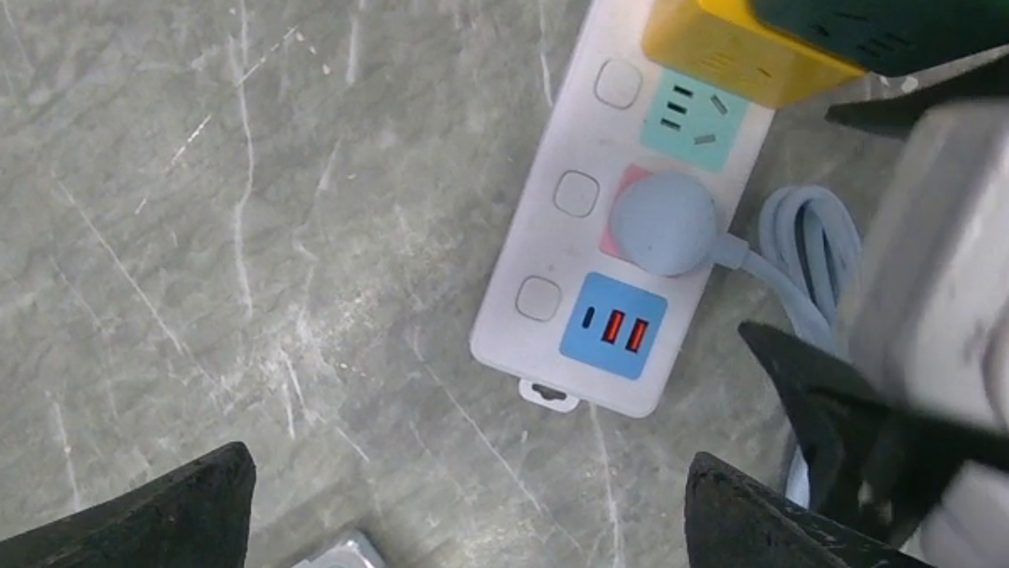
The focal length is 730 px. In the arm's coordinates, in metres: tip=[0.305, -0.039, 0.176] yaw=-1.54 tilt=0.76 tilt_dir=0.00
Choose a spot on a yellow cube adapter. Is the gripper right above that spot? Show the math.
Yellow cube adapter: pixel (706, 36)
Spot straight below the gripper: (476, 367)
Gap right in the picture ≈ 0.072 m
Gap up in the picture ≈ 0.113 m
Picture right, in the arm's axes = (cos(yaw), sin(yaw)) = (cos(-1.54), sin(-1.54)) = (0.031, -1.000)
Picture up, in the arm's axes = (-sin(yaw), cos(yaw)) = (1.000, 0.031)
Move = gap right × picture right + gap up × picture up = 0.072 × (0.031, -1.000) + 0.113 × (1.000, 0.031) = (0.115, -0.068) m
Goal = tip + move = (0.305, -0.039) + (0.115, -0.068) = (0.420, -0.107) m
Length of the move = √(0.115² + (-0.068)²) = 0.134 m
Lined up (within 0.02 m)? 0.134 ≥ 0.02, so no
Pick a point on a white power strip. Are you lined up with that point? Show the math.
White power strip: pixel (581, 321)
Spot straight below the gripper: (476, 367)
Gap right in the picture ≈ 0.041 m
Gap up in the picture ≈ 0.023 m
Picture right, in the arm's axes = (cos(yaw), sin(yaw)) = (cos(-1.54), sin(-1.54)) = (0.031, -1.000)
Picture up, in the arm's axes = (-sin(yaw), cos(yaw)) = (1.000, 0.031)
Move = gap right × picture right + gap up × picture up = 0.041 × (0.031, -1.000) + 0.023 × (1.000, 0.031) = (0.024, -0.040) m
Goal = tip + move = (0.305, -0.039) + (0.024, -0.040) = (0.329, -0.079) m
Length of the move = √(0.024² + (-0.040)²) = 0.047 m
Lined up (within 0.02 m)? 0.047 ≥ 0.02, so no
